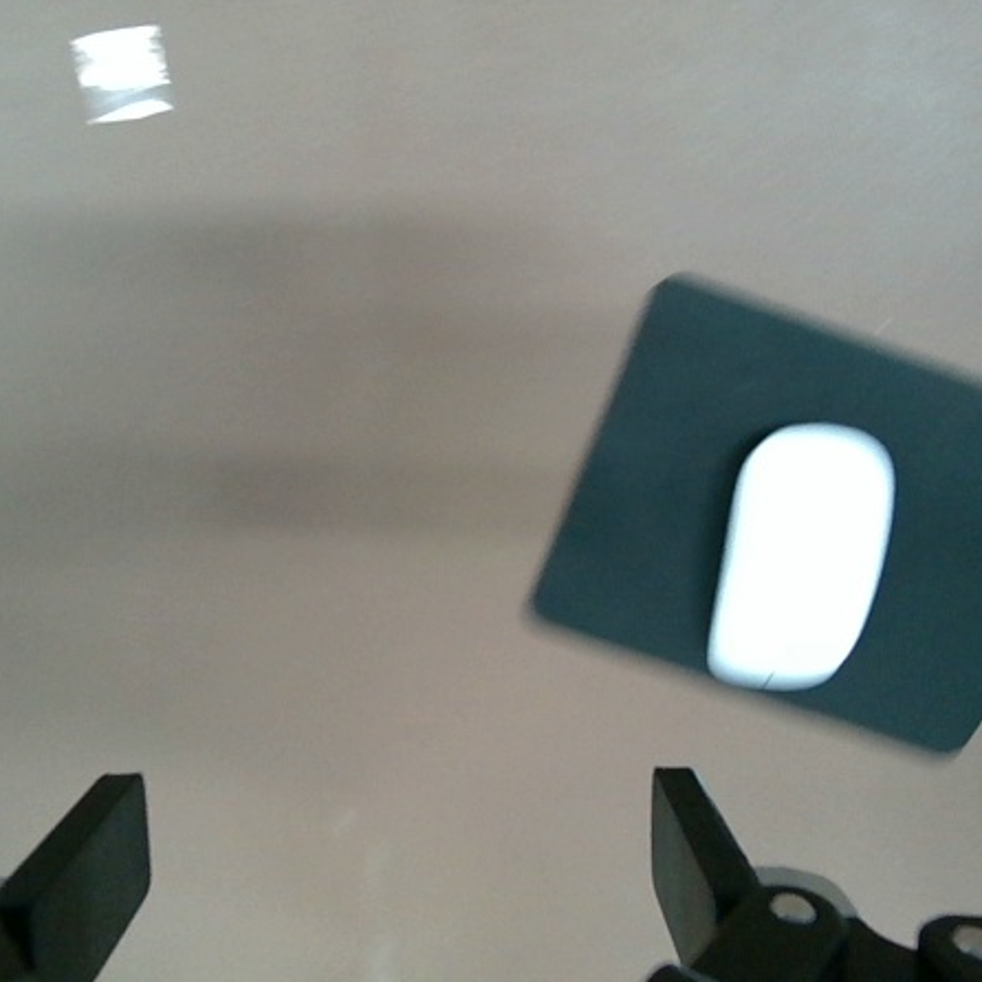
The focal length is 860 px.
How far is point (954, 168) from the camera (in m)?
0.299
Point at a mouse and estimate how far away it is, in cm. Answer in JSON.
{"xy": [815, 487], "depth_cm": 31.9}
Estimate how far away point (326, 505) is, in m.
0.365
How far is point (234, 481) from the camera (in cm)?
36.6
